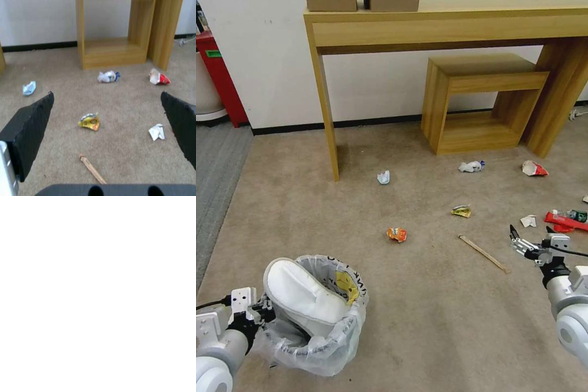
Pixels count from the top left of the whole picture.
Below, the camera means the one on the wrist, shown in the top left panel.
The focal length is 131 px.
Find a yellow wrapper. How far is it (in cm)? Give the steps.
Position in the image: (89, 121)
Endpoints: (77, 123), (99, 121)
Span in the image = sqrt((99 - 77)^2 + (123 - 121)^2) = 22 px
Actual span ≈ 10.5 cm
Depth = focal length * actual span / span in the image = 131 * 10.5 / 22 = 62.5 cm
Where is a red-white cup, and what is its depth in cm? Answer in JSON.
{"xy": [159, 78], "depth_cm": 89.3}
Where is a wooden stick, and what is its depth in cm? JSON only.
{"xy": [92, 168], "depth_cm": 48.4}
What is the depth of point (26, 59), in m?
1.196
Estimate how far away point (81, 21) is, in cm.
94.8
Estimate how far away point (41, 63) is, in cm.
113.7
